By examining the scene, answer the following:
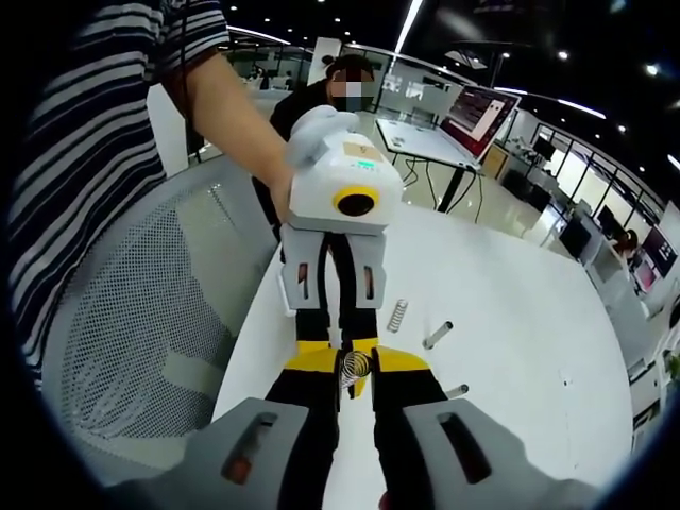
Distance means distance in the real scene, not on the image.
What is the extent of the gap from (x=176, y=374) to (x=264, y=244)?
0.788ft

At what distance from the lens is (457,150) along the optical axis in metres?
0.58

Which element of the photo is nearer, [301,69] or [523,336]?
[523,336]

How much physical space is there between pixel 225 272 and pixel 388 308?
23.4 centimetres

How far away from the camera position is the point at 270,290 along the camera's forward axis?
0.30 metres

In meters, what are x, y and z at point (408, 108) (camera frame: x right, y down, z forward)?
(1.369, -3.276, 4.280)

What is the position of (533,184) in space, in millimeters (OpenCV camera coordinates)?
(3934, -1436, 3417)

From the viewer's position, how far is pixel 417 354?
269 millimetres

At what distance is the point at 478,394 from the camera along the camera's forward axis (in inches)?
8.96

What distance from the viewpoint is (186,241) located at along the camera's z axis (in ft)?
0.69

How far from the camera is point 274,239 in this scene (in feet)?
1.23

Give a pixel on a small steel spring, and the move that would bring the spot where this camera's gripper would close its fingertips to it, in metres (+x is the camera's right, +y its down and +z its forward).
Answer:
[354,366], offset (-0.001, 0.004, -0.008)

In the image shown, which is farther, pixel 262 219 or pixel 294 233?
pixel 262 219

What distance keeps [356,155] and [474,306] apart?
0.35 metres

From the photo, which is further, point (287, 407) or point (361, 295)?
point (361, 295)

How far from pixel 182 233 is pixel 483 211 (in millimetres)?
3234

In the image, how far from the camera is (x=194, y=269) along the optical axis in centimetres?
22.1

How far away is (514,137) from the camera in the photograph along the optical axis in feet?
12.44
